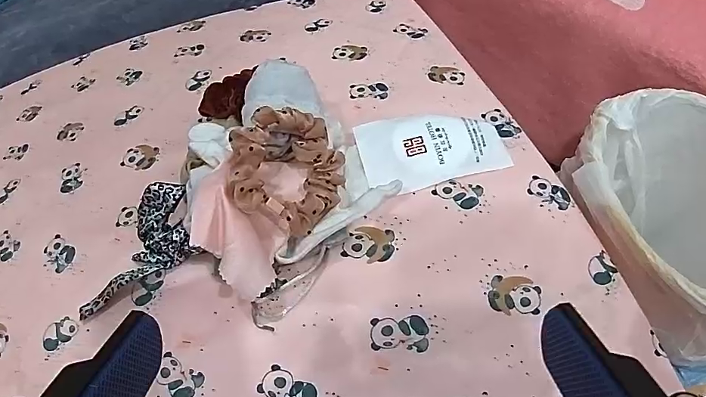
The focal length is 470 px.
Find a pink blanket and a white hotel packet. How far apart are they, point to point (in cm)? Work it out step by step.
Pink blanket: pixel (605, 7), depth ≈ 43.5 cm
White hotel packet: pixel (430, 150), depth ≈ 33.9 cm
Difference in the image plane ≈ 27.8 cm
Depth difference = 43.5 - 33.9 = 9.6 cm
Straight-line distance = sqrt(difference in the image plane^2 + depth difference^2) = sqrt(27.8^2 + 9.6^2) = 29.4 cm
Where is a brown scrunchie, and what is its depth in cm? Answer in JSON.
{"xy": [287, 174], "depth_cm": 28.0}
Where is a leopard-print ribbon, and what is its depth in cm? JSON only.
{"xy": [159, 237], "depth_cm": 29.5}
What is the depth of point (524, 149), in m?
0.353
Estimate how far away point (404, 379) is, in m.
0.242
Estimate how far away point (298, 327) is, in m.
0.267
